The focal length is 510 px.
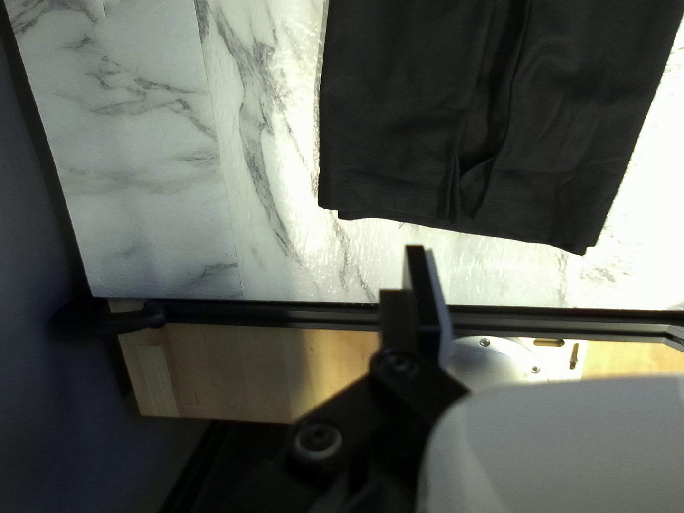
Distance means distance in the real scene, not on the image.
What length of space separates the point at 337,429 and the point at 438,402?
1.9 centimetres

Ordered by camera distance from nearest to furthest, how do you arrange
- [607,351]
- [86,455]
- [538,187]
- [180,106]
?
[538,187]
[180,106]
[607,351]
[86,455]

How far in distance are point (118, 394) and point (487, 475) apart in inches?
25.22

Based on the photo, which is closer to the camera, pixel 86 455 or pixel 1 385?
pixel 1 385

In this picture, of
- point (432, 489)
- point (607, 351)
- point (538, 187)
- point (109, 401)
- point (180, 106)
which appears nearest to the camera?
point (432, 489)

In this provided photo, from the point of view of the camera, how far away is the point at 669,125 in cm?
38.1

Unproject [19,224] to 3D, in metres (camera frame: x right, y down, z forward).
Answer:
(-0.288, -0.028, 0.478)

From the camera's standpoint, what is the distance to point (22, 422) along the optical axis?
19.12 inches

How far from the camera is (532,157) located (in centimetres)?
39.6

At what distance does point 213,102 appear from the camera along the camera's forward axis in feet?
1.416

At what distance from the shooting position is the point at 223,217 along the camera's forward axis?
0.473 meters

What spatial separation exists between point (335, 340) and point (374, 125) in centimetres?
21.6

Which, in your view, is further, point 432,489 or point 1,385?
point 1,385

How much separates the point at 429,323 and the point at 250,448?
836 millimetres

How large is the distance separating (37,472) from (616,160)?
582 mm

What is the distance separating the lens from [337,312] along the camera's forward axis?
0.487 meters

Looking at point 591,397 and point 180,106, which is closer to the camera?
point 591,397

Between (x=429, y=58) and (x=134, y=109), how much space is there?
246 millimetres

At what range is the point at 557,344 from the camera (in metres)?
0.473

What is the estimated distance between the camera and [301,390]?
0.553 metres

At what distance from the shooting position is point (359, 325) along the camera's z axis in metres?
0.484

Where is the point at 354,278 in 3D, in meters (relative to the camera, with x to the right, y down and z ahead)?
(0.011, 0.020, 0.478)

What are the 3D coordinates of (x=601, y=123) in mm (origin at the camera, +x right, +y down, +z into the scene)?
(190, -97, 376)
